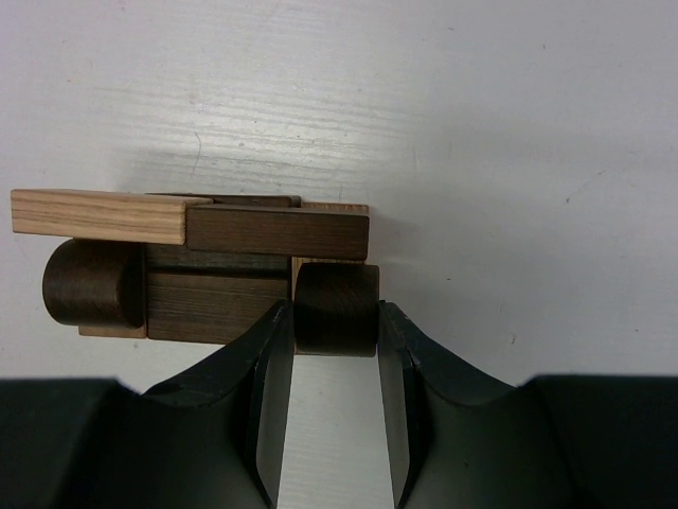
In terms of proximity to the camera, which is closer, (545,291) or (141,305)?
(141,305)

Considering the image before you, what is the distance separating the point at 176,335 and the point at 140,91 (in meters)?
0.11

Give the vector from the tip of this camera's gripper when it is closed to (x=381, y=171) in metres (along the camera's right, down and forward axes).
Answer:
(0.021, -0.057, 0.038)

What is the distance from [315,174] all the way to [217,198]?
0.153ft

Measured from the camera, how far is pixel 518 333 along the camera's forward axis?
0.20 metres

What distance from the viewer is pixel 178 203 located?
134 millimetres

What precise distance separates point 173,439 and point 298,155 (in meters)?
0.15

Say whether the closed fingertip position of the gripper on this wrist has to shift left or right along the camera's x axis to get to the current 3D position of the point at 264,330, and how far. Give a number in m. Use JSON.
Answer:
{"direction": "left", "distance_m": 0.019}

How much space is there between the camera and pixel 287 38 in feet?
0.59

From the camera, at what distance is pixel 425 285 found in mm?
193

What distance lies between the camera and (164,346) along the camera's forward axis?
0.669ft

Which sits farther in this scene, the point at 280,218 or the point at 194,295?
the point at 194,295

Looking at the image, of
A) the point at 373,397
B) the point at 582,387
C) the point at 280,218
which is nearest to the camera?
the point at 582,387

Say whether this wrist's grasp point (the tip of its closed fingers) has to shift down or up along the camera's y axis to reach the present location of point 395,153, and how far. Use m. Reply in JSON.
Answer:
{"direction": "up", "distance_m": 0.065}

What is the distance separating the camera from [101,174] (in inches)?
7.59

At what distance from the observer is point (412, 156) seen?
0.608ft

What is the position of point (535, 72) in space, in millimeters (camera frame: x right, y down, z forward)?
(86, -77, 178)

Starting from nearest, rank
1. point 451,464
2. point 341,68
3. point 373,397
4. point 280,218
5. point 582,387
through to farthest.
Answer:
point 582,387 → point 451,464 → point 280,218 → point 341,68 → point 373,397

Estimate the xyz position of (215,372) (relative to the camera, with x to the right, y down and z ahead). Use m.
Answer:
(-0.024, 0.024, 0.083)

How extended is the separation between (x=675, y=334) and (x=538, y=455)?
0.21 metres

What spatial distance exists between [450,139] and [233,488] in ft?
0.53

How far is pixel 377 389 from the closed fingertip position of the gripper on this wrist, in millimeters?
73

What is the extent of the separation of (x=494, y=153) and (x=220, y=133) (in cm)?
12.2

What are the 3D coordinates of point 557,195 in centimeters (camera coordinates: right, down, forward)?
(9.9, -2.5, 18.5)

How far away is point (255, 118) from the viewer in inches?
7.32

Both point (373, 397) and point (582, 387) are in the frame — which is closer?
point (582, 387)

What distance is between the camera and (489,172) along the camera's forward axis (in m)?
0.18
